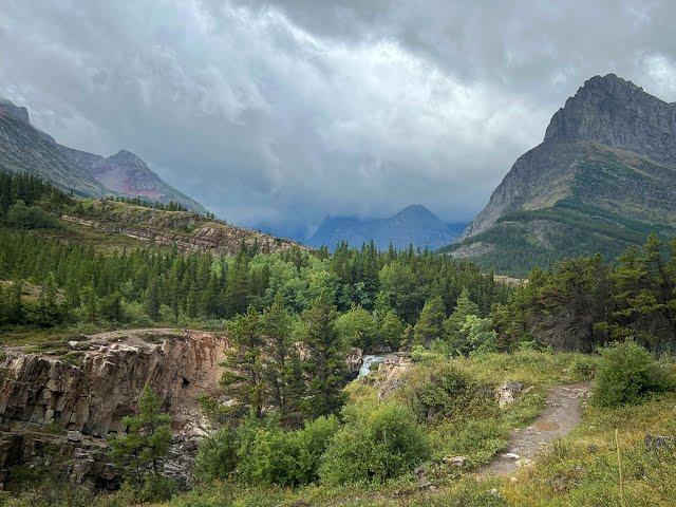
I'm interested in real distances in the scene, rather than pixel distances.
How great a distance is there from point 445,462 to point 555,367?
21.3m

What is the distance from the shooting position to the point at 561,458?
16.7 meters

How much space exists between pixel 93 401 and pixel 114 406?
2.90 metres

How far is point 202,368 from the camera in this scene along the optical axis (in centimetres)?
6119

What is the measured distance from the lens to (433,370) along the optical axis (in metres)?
34.4

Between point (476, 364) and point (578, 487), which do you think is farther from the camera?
point (476, 364)

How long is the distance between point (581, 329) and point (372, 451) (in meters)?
40.6

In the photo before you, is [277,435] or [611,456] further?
[277,435]

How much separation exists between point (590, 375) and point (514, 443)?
15021mm

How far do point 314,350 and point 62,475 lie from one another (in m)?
22.8

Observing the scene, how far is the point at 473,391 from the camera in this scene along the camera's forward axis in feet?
105

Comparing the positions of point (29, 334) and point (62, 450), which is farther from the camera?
point (29, 334)

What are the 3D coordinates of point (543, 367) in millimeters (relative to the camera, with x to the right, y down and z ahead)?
(17452, 9646, 36125)

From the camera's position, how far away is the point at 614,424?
70.0 feet

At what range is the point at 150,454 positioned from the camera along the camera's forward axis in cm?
3055

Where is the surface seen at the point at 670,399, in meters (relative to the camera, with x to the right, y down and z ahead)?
(17.56, 7.73, 22.48)

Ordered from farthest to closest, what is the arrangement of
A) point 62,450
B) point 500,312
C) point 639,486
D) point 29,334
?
point 500,312 → point 29,334 → point 62,450 → point 639,486

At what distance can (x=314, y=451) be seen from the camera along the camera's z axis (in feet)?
81.4

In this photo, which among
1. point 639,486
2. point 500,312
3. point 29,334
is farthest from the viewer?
point 500,312

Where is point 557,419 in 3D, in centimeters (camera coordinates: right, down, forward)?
(1314, 998, 2550)

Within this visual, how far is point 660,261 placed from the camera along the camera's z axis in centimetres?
4328

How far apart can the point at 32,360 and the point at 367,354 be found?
172ft

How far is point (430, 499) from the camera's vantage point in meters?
14.1
